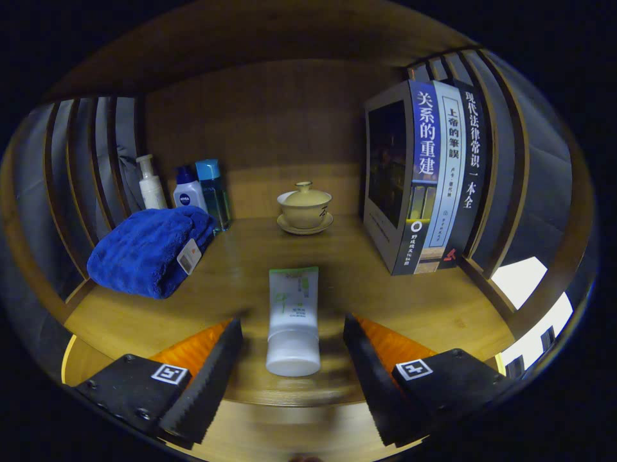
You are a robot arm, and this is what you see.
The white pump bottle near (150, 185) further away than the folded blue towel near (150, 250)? Yes
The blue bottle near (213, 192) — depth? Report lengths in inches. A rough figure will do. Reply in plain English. The distance between the lens and the blue bottle near (213, 192) is 12 inches.
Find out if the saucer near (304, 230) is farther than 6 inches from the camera Yes
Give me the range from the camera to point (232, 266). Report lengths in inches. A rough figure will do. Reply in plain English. The distance between the lens and point (232, 266) is 10 inches.
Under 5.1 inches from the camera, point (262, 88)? No
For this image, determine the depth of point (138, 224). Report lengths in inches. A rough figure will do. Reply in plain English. The range from the camera to point (138, 224) is 10 inches.
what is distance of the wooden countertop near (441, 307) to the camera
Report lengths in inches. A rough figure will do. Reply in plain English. In camera coordinates, the wooden countertop near (441, 307) has a depth of 7 inches.
